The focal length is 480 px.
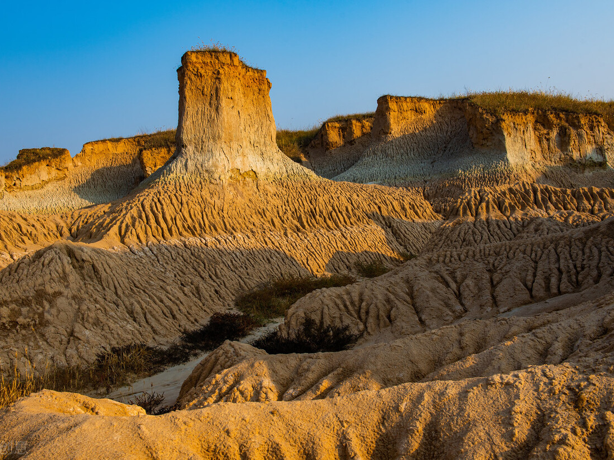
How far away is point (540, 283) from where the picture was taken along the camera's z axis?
832 centimetres

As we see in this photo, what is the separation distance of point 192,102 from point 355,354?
1334 cm

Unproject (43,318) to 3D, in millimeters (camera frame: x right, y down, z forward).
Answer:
(-4754, 1594, 8559)

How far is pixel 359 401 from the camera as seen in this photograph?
375 centimetres

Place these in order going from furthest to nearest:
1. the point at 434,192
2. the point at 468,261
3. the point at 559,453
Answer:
the point at 434,192 > the point at 468,261 > the point at 559,453

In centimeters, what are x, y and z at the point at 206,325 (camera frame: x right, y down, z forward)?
(-221, 210, 1054)

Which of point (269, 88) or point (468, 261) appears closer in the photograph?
point (468, 261)

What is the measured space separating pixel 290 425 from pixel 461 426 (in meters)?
1.22

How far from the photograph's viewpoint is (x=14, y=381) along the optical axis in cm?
621

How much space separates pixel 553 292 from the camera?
8.02 metres

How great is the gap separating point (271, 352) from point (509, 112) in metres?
18.9

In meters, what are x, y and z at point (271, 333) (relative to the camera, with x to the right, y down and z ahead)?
(-0.68, 1.96, 9.07)

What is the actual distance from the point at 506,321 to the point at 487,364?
1.38 metres

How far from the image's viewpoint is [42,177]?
75.7 feet

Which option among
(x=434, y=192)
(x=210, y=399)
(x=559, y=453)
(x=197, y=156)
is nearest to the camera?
(x=559, y=453)

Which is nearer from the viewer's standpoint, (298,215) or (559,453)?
(559,453)

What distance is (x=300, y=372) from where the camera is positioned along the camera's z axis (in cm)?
552

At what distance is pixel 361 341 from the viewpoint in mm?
7914

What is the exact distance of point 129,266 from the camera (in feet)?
36.7

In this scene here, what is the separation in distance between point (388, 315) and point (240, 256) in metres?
6.20

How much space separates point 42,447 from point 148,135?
26.4 meters

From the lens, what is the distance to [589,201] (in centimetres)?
1745

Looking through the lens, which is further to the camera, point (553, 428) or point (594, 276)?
point (594, 276)
